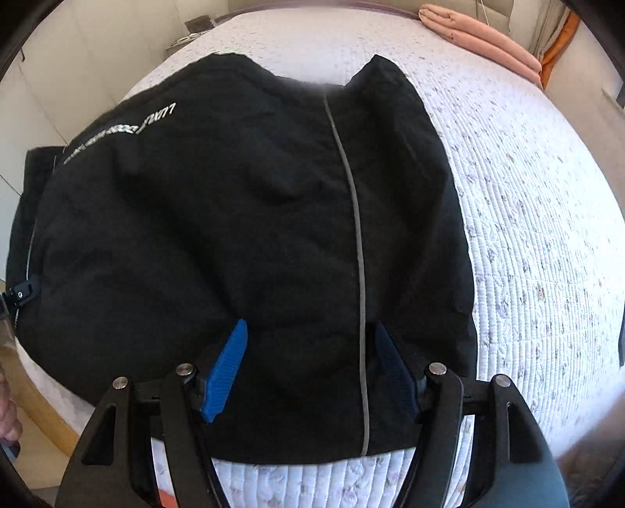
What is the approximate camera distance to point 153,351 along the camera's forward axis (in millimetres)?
101

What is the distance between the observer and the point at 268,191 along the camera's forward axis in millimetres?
130

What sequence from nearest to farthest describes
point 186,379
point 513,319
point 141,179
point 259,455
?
point 186,379 → point 259,455 → point 141,179 → point 513,319

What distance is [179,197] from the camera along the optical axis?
0.119m

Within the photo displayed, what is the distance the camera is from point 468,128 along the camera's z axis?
0.234 meters

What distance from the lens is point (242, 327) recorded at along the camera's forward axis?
10.6cm

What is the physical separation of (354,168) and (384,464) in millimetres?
190

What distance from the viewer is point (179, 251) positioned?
4.67 inches

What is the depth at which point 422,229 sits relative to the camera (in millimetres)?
126

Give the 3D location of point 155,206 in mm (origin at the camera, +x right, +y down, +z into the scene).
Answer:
(-91, -33, 118)

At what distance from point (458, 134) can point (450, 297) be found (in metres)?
0.236

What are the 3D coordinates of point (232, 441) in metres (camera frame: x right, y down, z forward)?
(-0.041, 0.093, 0.095)

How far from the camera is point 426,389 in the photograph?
6.5 cm

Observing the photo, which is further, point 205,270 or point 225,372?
point 205,270

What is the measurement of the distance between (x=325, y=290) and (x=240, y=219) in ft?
0.192

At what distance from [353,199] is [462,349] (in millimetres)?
106

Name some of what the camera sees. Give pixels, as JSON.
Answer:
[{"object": "bedspread", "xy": [547, 242]}]
